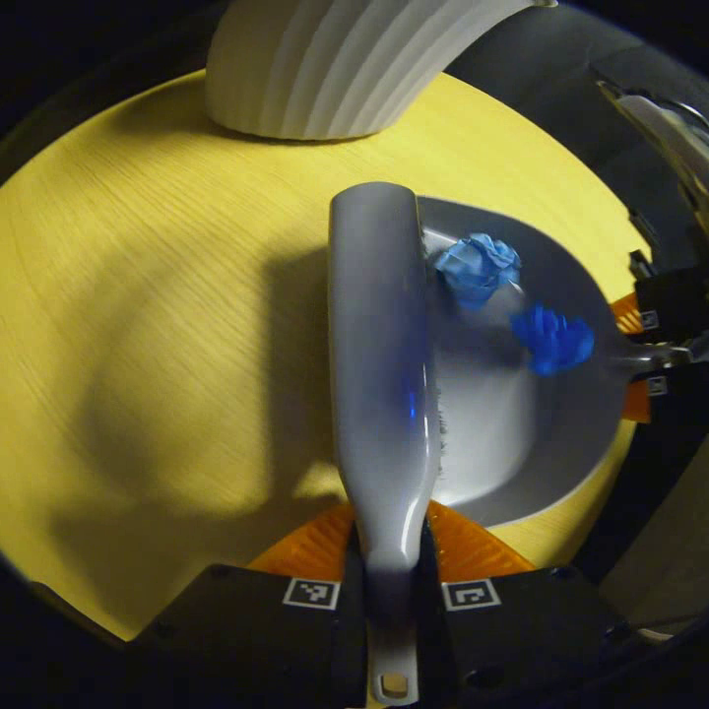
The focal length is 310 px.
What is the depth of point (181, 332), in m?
0.14
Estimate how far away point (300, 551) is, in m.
0.08
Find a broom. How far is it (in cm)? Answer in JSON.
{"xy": [383, 335], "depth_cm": 9.1}
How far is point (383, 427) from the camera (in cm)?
8.8
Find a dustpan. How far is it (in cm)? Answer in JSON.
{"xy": [513, 434], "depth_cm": 19.0}
